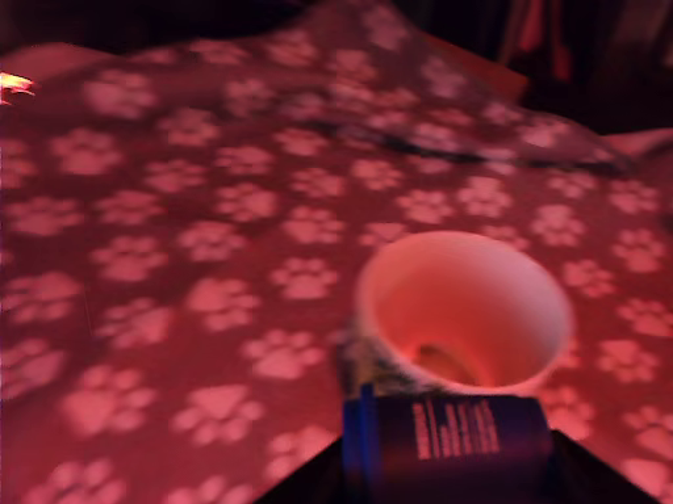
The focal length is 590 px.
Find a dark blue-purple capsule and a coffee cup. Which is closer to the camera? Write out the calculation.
Dark blue-purple capsule: pixel (447, 462), depth ≈ 11.0 cm
Coffee cup: pixel (463, 311), depth ≈ 27.4 cm
Comparison: 11.0 < 27.4
Answer: dark blue-purple capsule
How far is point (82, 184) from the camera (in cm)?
33.5
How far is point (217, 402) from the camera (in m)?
0.263
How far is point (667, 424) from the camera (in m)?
0.302
